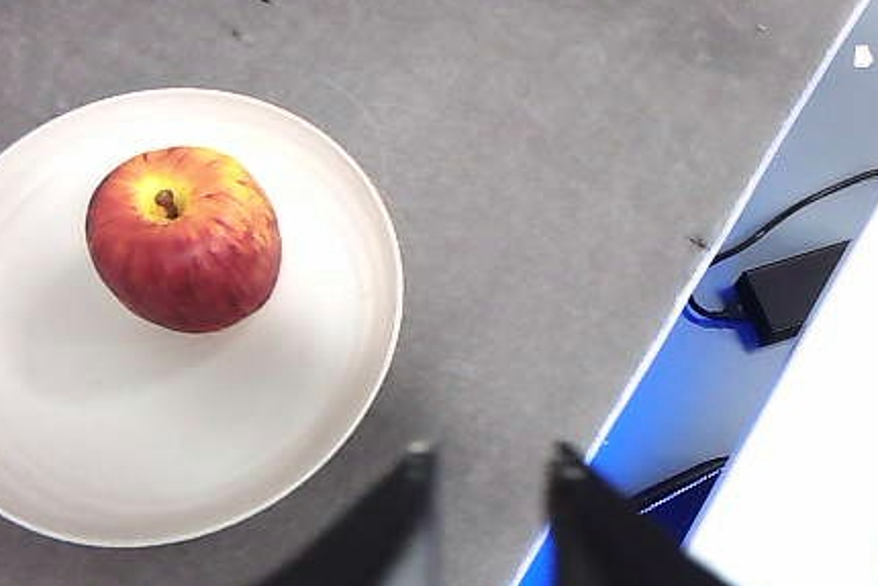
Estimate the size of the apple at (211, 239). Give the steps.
Real size ≈ 6.8 cm
Edge pixels: (88, 239), (280, 239)
Size in the image = 280 - 88 = 192 px
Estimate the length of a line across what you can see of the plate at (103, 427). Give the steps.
Real size ≈ 20.2 cm
Edge pixels: (153, 92), (153, 544)
Size in the image = 544 - 92 = 452 px
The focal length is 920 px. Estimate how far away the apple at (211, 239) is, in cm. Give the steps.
Distance from the camera = focal length · real size / size in the image = 920 · 6.8 / 192 = 32.6 cm
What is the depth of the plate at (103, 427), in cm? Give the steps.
Distance from the camera = focal length · real size / size in the image = 920 · 20.2 / 452 = 41.1 cm
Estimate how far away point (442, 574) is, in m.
0.37
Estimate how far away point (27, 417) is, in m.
0.39
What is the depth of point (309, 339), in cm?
39.9
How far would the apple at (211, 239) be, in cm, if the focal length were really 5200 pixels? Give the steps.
Distance from the camera = focal length · real size / size in the image = 5200 · 6.8 / 192 = 184.2 cm
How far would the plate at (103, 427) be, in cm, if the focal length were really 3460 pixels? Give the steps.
Distance from the camera = focal length · real size / size in the image = 3460 · 20.2 / 452 = 154.6 cm
